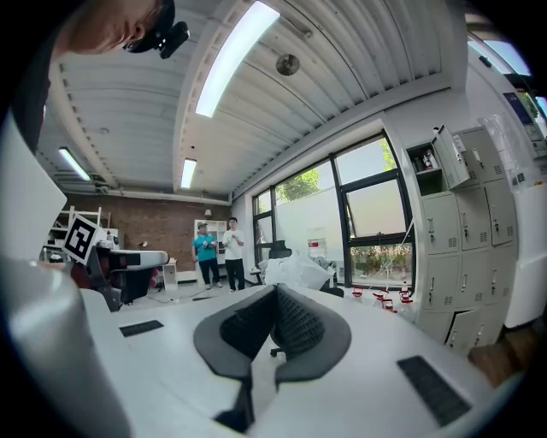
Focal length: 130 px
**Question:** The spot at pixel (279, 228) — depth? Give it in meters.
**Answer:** 3.380

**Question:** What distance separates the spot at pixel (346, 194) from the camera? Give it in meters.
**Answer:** 2.054

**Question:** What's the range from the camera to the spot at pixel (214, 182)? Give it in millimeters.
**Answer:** 3727

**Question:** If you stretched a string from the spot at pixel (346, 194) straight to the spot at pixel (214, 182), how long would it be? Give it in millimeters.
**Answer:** 3605

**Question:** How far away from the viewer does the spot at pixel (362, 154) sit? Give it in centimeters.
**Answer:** 181.4

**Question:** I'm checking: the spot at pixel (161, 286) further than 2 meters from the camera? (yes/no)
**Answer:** yes

